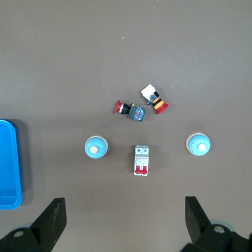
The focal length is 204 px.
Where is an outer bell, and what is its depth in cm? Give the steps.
Location: (198, 144)
Edge pixels: (186, 147), (210, 141)
Span in the image = √((210 - 186)² + (147 - 141)²) = 25 px
Real span ≈ 6.3 cm
Depth = focal length × real span / span in the image = 204 × 6.3 / 25 = 51.4 cm
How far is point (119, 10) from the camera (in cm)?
52.0
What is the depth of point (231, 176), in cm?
58.7
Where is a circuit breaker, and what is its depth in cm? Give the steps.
Location: (141, 160)
Edge pixels: (141, 145), (141, 175)
Span in the image = 175 - 145 = 30 px
Real span ≈ 7.7 cm
Depth = focal length × real span / span in the image = 204 × 7.7 / 30 = 52.4 cm
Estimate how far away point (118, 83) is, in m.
0.550
